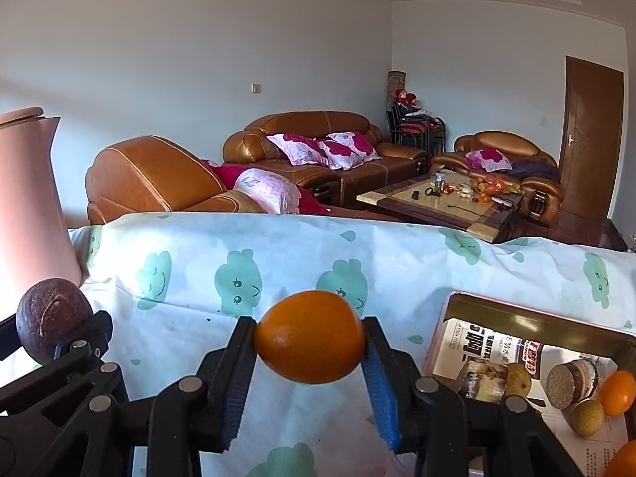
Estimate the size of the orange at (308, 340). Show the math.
Physical span ≈ 3.6 cm
Edges: (269, 367), (354, 310)
Span in pixels = sqrt((354 - 269)^2 + (367 - 310)^2) = 102 px
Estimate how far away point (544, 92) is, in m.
2.740
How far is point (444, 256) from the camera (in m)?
0.255
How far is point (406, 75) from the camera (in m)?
3.941
